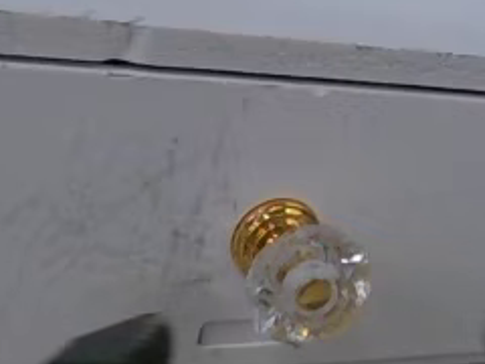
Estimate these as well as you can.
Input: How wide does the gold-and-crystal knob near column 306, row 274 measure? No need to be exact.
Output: 0.02 meters
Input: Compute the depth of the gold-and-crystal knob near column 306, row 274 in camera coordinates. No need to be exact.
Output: 0.11 meters
